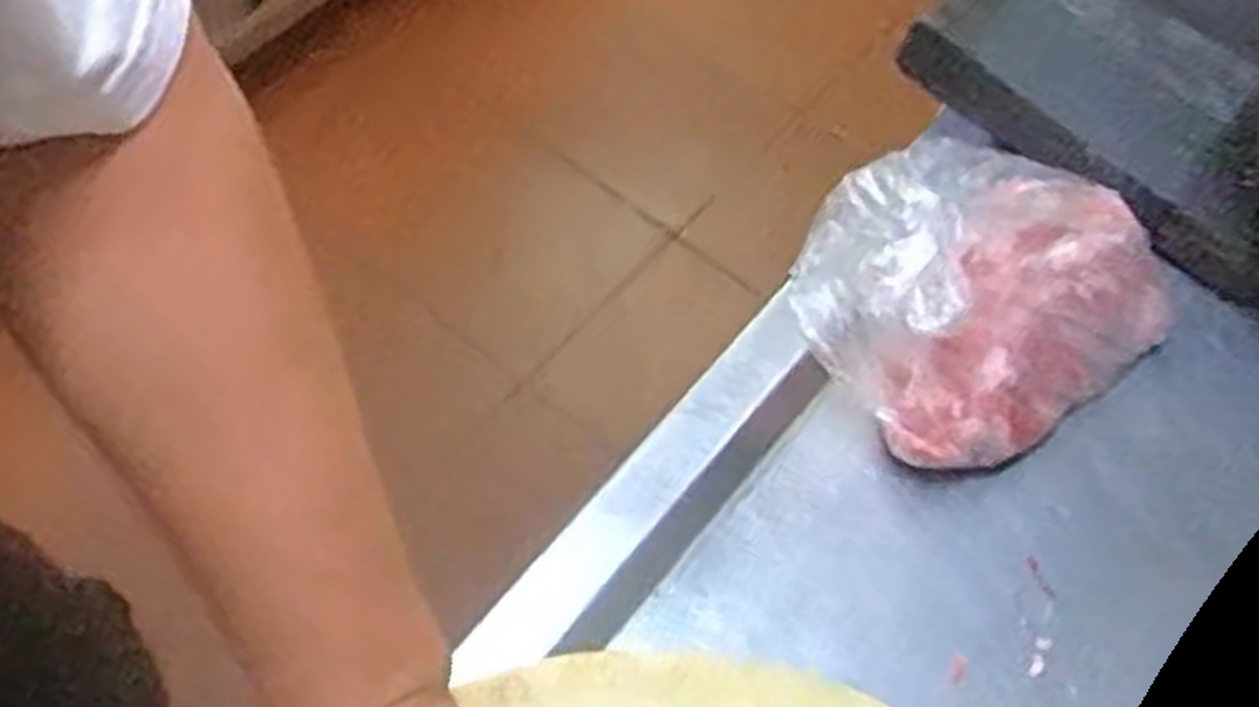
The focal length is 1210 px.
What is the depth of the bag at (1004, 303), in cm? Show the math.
Edges: (858, 399), (1119, 193)
True span ≈ 15.6 cm
Span in the image = sqrt((1119 - 858)^2 + (399 - 193)^2) = 333 px
Distance = focal length * true span / span in the image = 1210 * 15.6 / 333 = 56.7 cm
